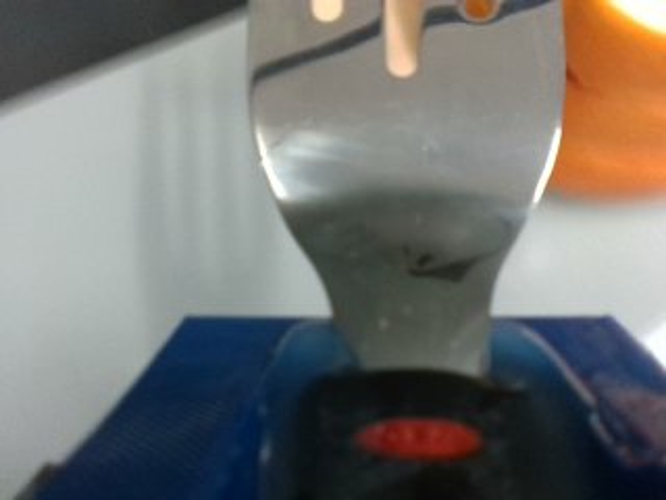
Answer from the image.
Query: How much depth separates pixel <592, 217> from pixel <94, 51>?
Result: approximately 23.2cm
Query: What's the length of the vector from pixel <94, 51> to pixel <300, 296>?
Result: approximately 32.7cm
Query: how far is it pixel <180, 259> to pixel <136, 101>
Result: approximately 5.9cm
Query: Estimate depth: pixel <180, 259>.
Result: approximately 18.5cm
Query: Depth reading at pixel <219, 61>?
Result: approximately 21.6cm
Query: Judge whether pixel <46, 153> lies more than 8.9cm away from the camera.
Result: yes
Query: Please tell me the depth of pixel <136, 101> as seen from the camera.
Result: approximately 20.7cm
